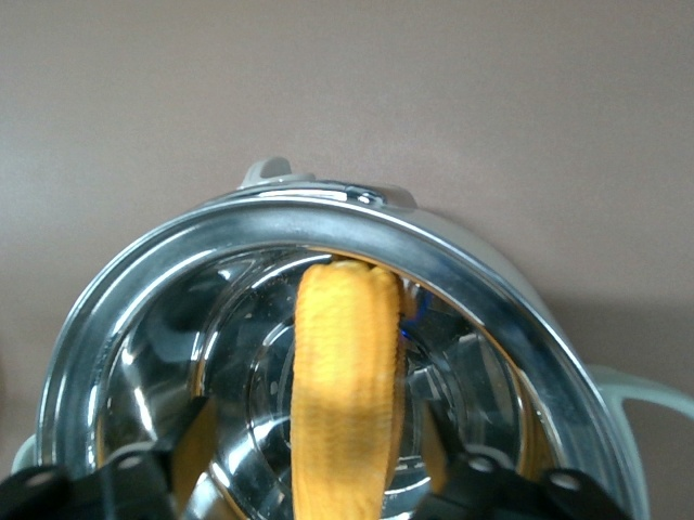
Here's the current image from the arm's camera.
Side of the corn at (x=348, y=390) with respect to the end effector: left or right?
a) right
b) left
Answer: a)
